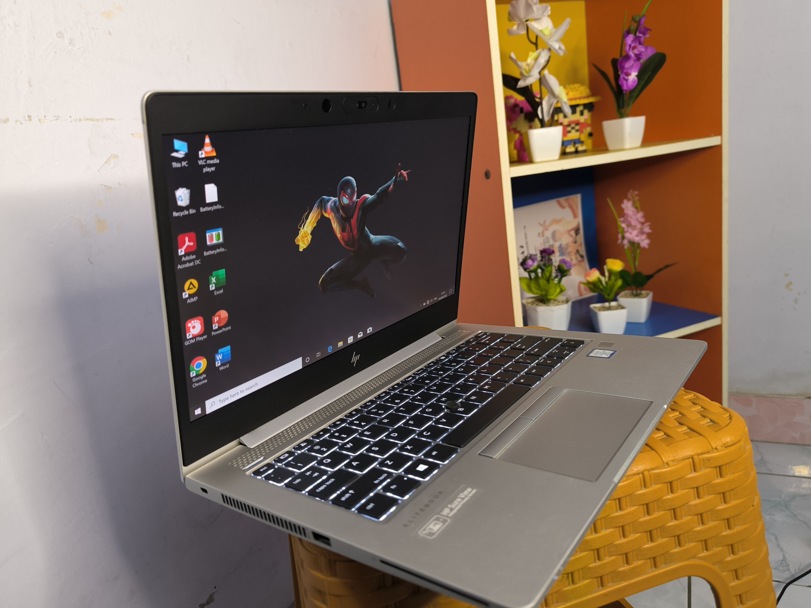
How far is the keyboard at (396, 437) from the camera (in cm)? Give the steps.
Endpoints: (309, 497), (572, 338)
True size ≈ 22.0 cm
Size in the image = √((572 − 309)² + (497 − 338)²) = 307 px
Focal length ≈ 560 px
Depth = focal length × true size / size in the image = 560 × 22.0 / 307 = 40.1 cm
